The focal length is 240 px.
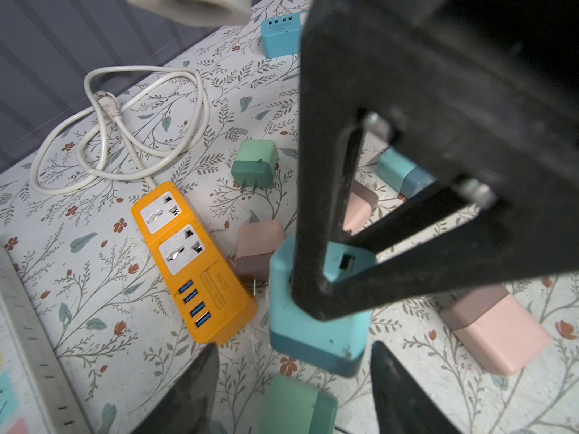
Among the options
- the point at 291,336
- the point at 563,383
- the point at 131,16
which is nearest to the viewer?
the point at 291,336

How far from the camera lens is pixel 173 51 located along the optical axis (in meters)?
0.48

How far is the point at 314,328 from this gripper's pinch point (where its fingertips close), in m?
0.01

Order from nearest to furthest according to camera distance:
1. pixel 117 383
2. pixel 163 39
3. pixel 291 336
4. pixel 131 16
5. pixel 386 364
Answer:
pixel 386 364, pixel 291 336, pixel 117 383, pixel 131 16, pixel 163 39

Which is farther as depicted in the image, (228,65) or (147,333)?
(228,65)

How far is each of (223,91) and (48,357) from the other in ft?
1.16

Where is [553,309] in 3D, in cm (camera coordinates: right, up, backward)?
(19.6, -6.4, -17.8)

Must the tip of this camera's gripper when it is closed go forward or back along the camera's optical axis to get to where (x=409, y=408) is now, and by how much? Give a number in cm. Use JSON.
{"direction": "back", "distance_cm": 3.2}

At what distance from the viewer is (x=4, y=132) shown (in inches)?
15.07

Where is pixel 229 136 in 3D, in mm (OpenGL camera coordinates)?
(-79, 101, -324)

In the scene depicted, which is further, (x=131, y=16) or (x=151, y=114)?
(x=131, y=16)

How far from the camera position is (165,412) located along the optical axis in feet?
0.21

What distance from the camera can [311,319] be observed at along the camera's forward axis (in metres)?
0.10

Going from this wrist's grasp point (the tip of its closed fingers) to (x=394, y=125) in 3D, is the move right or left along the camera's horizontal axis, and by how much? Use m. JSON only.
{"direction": "right", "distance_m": 0.017}

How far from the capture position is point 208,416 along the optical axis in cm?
8.7

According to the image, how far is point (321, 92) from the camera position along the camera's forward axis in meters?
0.04

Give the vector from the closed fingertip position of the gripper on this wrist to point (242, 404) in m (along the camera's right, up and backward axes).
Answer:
(-0.037, -0.082, -0.088)

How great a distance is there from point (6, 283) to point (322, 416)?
0.32m

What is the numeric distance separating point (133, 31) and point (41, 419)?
508 millimetres

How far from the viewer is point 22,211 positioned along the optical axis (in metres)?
0.32

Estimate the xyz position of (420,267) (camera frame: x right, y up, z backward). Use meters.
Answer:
(0.033, -0.012, -0.061)

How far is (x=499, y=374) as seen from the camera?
0.15 meters

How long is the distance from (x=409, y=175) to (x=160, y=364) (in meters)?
0.27

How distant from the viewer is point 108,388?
0.673 feet

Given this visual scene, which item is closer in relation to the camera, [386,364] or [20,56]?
[386,364]

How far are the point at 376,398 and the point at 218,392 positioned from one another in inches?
5.87
